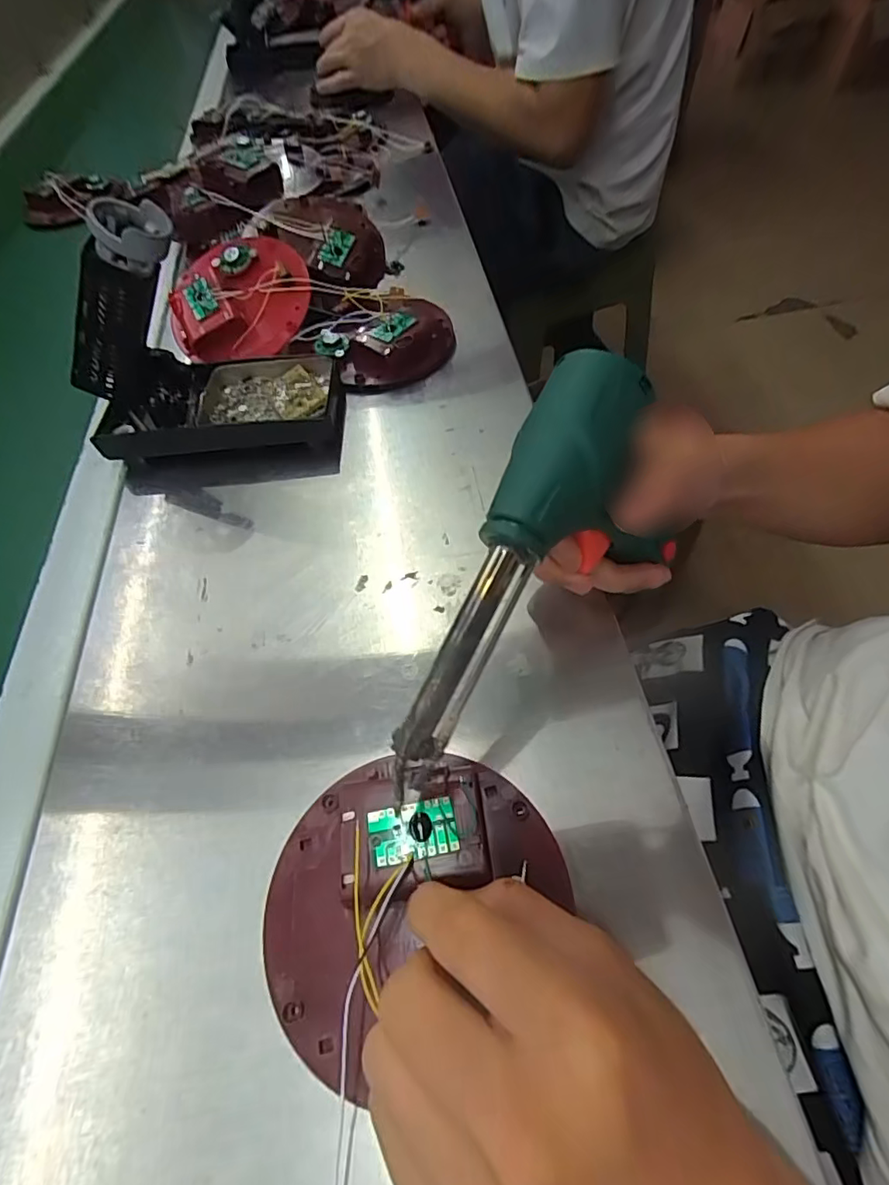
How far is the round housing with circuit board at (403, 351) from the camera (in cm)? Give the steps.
Opposite edges: (349, 345), (456, 345)
Actual span ≈ 8.5 cm
Span in the image = 456 - 349 = 107 px
Focal length ≈ 540 px
Depth = focal length × actual span / span in the image = 540 × 8.5 / 107 = 42.9 cm
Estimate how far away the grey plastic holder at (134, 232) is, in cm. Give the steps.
Opposite edges: (87, 229), (173, 229)
Actual span ≈ 4.7 cm
Span in the image = 173 - 87 = 86 px
Depth = focal length × actual span / span in the image = 540 × 4.7 / 86 = 29.5 cm
